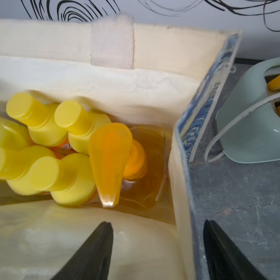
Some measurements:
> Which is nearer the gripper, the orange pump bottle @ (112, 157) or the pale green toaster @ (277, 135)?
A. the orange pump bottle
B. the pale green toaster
A
